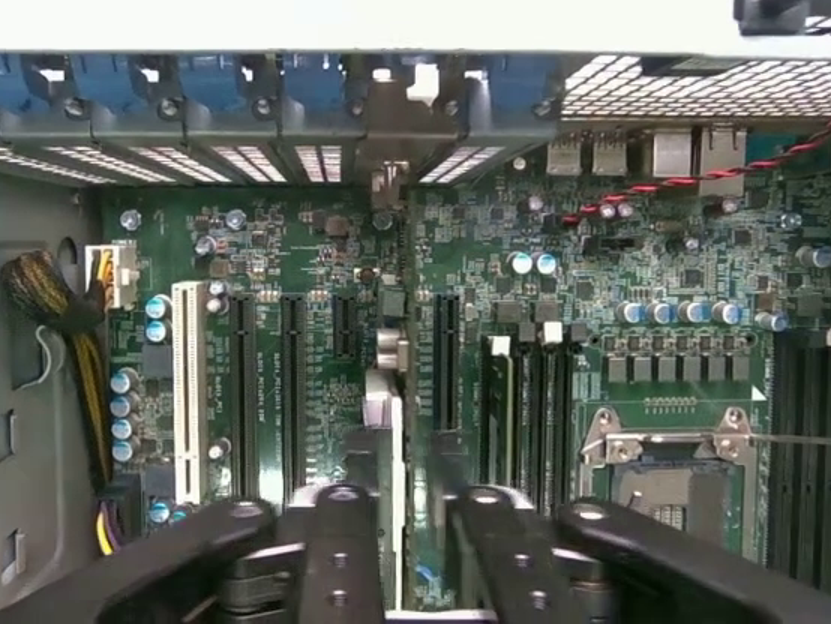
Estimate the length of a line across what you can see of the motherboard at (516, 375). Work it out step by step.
Real span ≈ 28.4 cm
Edges: (115, 414), (815, 347)
Span in pixels = sqrt((815 - 115)^2 + (414 - 347)^2) = 703 px
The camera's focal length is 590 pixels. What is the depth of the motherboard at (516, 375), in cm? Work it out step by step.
Distance = focal length * real span / span in pixels = 590 * 28.4 / 703 = 23.8 cm
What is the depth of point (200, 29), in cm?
8.7
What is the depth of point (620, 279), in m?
0.242
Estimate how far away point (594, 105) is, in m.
0.190
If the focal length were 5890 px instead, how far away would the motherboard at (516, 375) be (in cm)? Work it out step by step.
Distance = focal length * real span / span in pixels = 5890 * 28.4 / 703 = 237.9 cm
